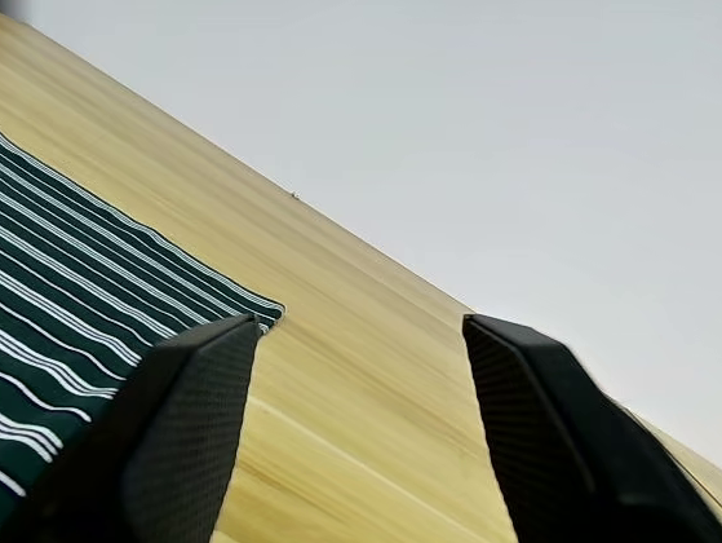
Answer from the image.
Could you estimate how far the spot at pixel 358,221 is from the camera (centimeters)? Roughly 75.1 centimeters.
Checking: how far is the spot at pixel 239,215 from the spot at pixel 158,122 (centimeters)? Roughly 28.4 centimeters.
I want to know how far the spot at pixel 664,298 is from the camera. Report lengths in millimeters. Roughly 670 millimeters.
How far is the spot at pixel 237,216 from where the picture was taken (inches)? Roughly 19.6 inches.
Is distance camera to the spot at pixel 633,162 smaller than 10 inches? No.
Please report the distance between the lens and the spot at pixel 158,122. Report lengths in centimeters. Roughly 65.2 centimeters.
